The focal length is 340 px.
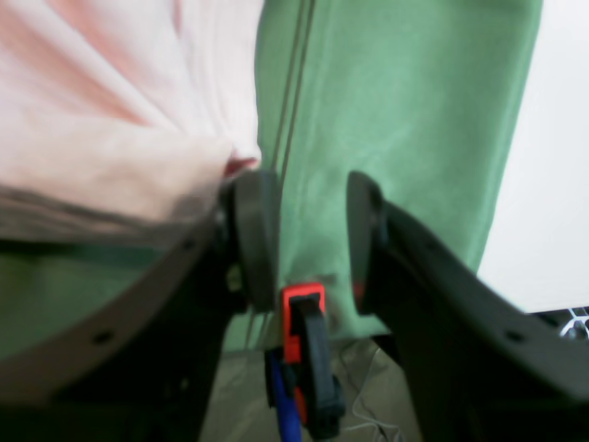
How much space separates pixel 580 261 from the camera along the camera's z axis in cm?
32.1

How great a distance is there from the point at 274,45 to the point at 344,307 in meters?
0.173

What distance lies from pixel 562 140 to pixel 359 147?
20.5 cm

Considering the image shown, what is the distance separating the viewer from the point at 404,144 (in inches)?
8.92

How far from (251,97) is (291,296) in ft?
0.407

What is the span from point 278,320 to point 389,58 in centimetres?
18.6

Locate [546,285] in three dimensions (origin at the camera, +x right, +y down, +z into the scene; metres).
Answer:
(0.241, 0.061, 0.308)

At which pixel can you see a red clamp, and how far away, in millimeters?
(305, 318), 207 millimeters

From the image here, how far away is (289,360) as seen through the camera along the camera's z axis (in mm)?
233

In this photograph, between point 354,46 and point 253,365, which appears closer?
point 354,46

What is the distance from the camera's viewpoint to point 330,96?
0.206 meters

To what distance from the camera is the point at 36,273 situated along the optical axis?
175mm

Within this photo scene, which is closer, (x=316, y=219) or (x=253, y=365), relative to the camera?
(x=316, y=219)

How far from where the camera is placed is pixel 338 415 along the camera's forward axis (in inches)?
8.02

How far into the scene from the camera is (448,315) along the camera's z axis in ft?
0.205

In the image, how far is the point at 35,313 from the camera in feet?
0.585

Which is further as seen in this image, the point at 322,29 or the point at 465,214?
the point at 465,214

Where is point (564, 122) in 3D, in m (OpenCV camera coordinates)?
(0.234, -0.086, 0.279)
